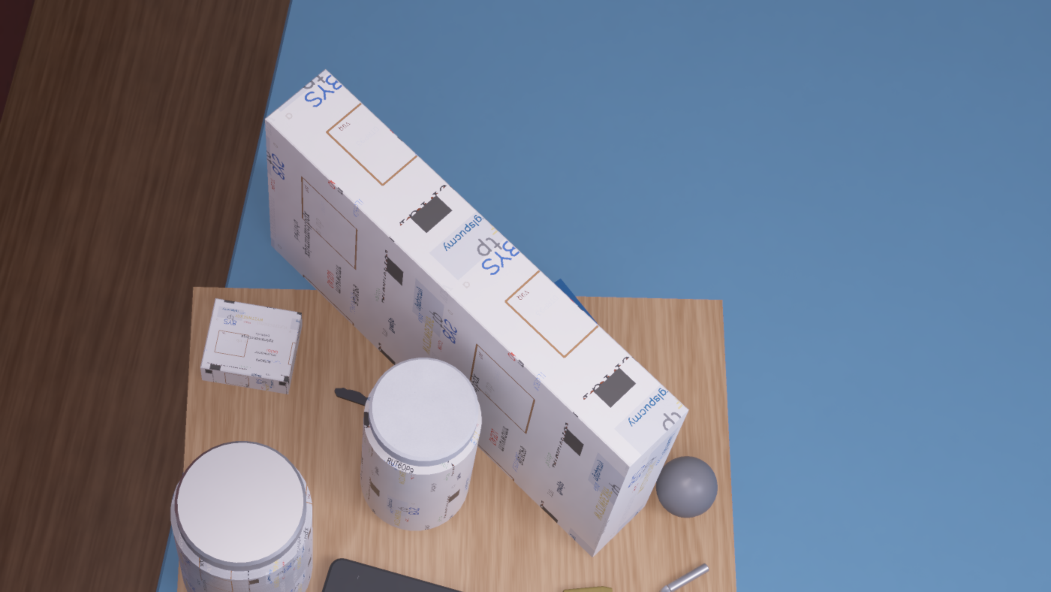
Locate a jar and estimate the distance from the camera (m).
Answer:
(243, 521), 1.359 m

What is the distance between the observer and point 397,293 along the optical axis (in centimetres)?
144.5

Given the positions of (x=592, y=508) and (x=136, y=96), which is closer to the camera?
(x=592, y=508)

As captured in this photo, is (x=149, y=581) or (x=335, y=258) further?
(x=149, y=581)

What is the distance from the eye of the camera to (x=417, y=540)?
1514 millimetres

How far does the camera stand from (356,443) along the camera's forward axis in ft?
5.04

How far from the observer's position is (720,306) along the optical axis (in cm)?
160.1

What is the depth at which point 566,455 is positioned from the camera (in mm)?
1411

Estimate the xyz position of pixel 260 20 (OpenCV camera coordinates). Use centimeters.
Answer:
(-29.2, -30.3, 242.1)

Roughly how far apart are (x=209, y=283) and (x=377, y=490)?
0.88 meters

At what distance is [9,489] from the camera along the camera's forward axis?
219.1 cm

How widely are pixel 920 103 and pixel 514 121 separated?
0.31 metres

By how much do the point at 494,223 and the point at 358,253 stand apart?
0.19 meters

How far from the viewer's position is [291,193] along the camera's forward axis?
1469 millimetres

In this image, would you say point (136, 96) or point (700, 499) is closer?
point (700, 499)

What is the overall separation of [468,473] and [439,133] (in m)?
0.30

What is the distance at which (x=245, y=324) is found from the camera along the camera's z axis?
153.6 centimetres

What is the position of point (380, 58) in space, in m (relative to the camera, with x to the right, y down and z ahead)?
(-0.109, -0.179, 1.657)
